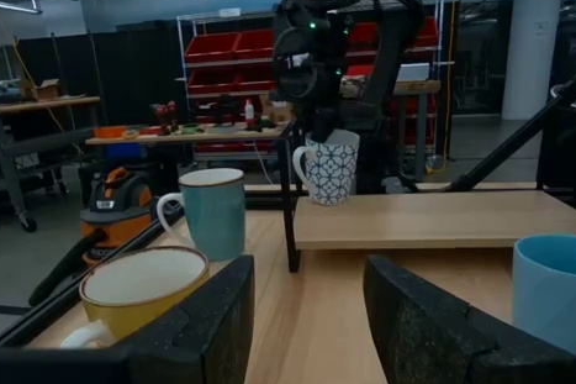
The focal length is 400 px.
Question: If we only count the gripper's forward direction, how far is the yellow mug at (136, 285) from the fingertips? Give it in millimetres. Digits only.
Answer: 154

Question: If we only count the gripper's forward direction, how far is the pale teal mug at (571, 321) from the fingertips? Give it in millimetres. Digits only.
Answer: 167

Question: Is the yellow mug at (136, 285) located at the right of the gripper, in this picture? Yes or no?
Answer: No

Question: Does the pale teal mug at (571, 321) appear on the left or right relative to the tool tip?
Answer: right

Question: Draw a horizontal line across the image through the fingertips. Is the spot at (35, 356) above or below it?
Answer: Below

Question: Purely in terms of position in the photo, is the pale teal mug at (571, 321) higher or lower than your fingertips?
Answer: Lower

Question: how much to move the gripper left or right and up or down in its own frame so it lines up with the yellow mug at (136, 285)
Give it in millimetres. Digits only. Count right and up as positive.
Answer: -115, -96

